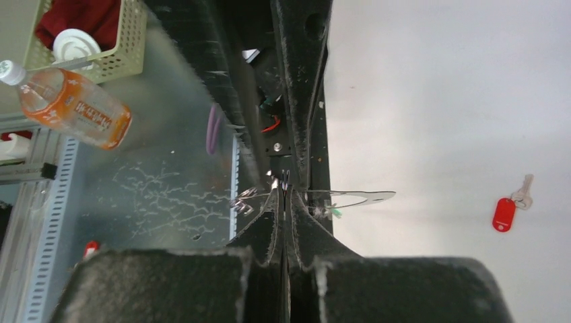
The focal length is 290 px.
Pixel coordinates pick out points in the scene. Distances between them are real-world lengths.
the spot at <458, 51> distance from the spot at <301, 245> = 544 millimeters
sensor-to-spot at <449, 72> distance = 481 millimeters
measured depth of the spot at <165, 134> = 549 millimeters
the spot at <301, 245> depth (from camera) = 78 millimeters
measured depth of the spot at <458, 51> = 490 millimeters
